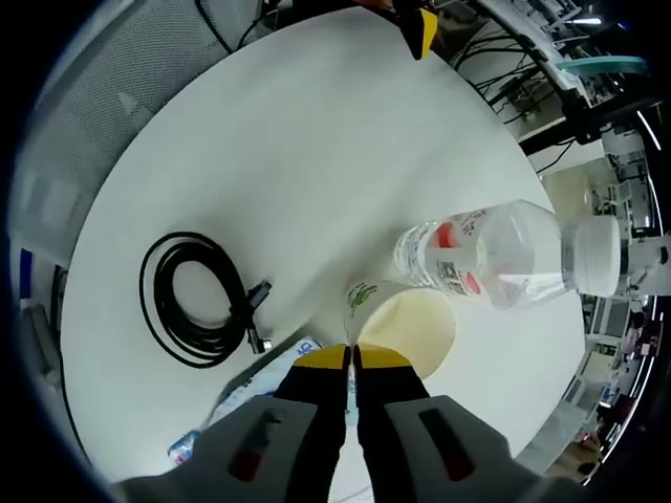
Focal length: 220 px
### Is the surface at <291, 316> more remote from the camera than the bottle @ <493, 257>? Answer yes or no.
Yes

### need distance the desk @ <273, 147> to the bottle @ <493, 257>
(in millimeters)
Estimated: 192 mm.

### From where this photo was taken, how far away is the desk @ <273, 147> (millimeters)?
It's 182 mm away.

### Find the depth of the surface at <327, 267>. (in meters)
Roughly 0.189 m.

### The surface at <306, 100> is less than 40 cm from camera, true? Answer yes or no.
Yes

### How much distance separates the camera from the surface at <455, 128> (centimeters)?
22.7 cm from the camera.

